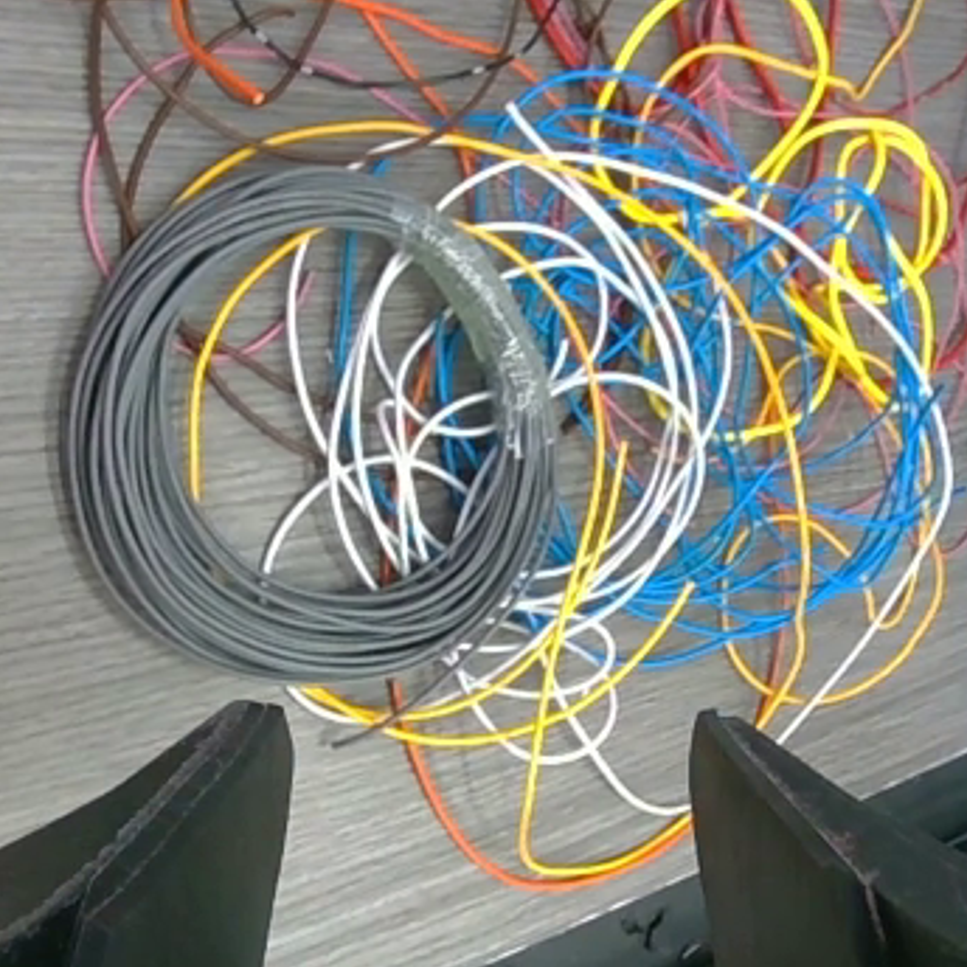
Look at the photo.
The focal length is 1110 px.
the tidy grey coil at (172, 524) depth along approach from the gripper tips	3.4 inches
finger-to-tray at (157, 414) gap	tray not found
